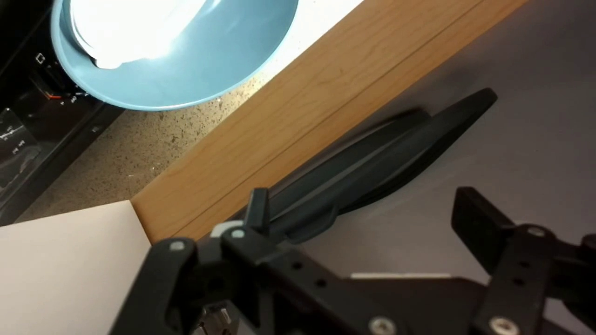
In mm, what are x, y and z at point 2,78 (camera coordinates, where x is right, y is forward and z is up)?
(-556, 638, 167)

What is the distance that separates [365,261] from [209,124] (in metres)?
0.372

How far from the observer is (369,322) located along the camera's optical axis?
7.0cm

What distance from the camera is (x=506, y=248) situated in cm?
10.0

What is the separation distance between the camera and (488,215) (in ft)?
0.432

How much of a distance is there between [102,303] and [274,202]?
145mm

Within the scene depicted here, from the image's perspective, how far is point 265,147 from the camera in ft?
0.873

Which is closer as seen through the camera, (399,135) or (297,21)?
(399,135)

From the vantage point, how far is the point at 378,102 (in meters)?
0.238

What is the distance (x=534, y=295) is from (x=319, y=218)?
0.534 feet

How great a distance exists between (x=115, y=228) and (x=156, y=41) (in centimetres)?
34.2

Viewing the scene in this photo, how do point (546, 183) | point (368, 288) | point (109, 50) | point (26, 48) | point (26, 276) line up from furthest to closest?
point (26, 48)
point (109, 50)
point (546, 183)
point (26, 276)
point (368, 288)

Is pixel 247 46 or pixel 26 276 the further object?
pixel 247 46

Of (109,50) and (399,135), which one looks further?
(109,50)

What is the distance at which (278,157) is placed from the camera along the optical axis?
0.862ft

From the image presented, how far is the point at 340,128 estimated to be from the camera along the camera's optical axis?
0.811 feet

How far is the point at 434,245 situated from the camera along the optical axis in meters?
0.439

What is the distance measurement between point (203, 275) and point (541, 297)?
93 millimetres

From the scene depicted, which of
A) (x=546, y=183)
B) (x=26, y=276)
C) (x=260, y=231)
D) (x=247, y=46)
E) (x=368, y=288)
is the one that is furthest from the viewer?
(x=247, y=46)

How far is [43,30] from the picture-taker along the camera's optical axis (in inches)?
23.00

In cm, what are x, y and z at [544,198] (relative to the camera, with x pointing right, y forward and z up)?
(25.5, 35.7, -3.2)

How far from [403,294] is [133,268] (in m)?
0.256

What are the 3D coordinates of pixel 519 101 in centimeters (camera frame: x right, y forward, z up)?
(21.1, 32.8, 6.4)
